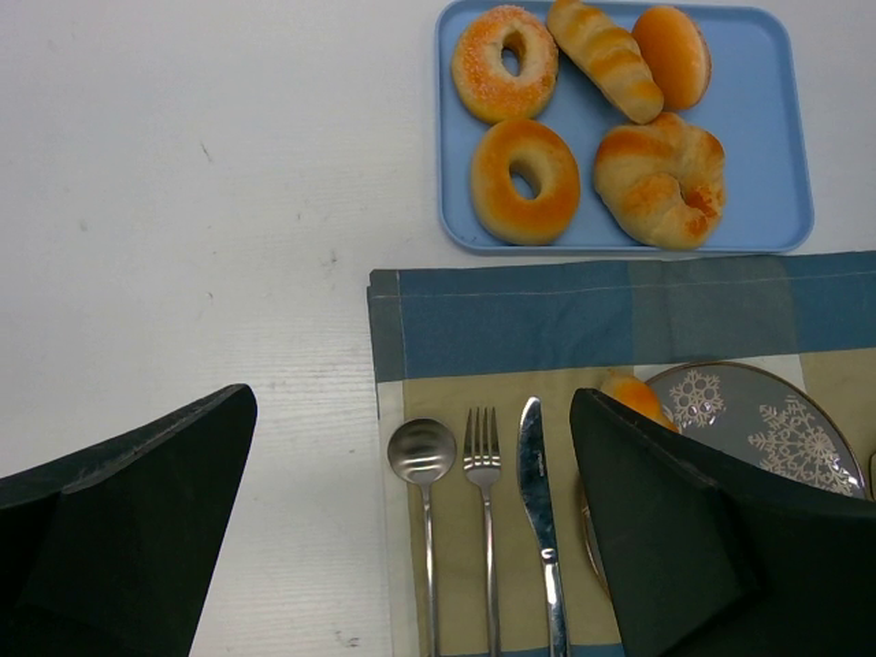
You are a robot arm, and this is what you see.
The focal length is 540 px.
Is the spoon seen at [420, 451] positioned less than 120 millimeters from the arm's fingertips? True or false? false
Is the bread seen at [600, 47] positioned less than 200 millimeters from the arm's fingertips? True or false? false
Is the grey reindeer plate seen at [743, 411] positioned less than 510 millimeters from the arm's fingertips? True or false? true
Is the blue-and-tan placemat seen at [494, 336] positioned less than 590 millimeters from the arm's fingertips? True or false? true
